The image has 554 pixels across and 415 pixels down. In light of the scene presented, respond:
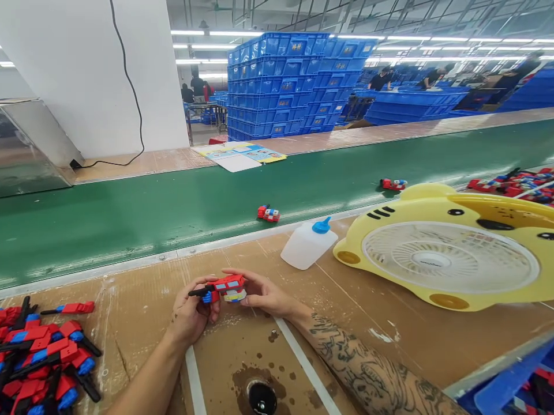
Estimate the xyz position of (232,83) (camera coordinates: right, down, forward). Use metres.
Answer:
(-0.344, -1.288, 1.377)

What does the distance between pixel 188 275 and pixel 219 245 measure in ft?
0.42

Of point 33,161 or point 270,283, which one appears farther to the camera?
point 33,161

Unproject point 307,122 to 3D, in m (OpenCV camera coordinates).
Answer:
(0.216, -0.896, 1.589)

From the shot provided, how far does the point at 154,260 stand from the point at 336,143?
149.4 centimetres

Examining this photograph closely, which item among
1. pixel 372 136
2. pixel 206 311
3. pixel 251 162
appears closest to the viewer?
pixel 206 311

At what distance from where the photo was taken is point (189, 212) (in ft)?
2.53

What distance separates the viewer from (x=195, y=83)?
4604 mm

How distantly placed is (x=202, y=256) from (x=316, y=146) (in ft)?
4.09

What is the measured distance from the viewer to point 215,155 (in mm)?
1015

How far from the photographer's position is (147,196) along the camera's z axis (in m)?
0.69

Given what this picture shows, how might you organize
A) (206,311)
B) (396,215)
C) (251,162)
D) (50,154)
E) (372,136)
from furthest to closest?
(372,136), (251,162), (50,154), (396,215), (206,311)

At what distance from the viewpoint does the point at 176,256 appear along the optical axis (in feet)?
1.36

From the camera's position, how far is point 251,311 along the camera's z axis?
1.182ft

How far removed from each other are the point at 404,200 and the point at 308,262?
236 mm

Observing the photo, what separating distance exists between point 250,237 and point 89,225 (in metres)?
0.68

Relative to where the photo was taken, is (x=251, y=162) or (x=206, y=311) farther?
(x=251, y=162)

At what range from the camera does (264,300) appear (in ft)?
1.03

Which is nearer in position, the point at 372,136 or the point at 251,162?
the point at 251,162

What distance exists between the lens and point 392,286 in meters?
0.50

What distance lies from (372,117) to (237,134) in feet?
5.68

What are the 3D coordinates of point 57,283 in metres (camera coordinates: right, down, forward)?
(-0.495, 0.238, 0.280)

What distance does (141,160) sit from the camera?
85.9cm
